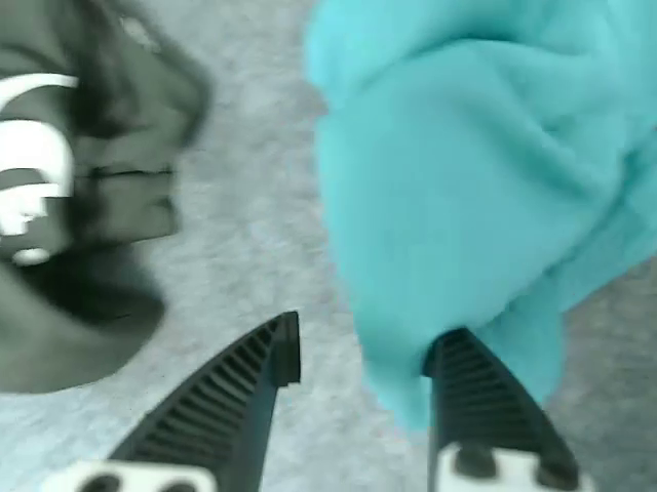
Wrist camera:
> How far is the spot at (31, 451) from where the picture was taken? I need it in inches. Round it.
10 inches.
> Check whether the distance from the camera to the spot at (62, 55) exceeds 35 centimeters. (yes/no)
No.
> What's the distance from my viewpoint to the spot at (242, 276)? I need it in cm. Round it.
22 centimeters.
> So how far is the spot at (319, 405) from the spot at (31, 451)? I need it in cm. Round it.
17 centimeters.
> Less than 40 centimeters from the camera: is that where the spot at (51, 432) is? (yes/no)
Yes.
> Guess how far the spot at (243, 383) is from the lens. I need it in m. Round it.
0.10 meters.
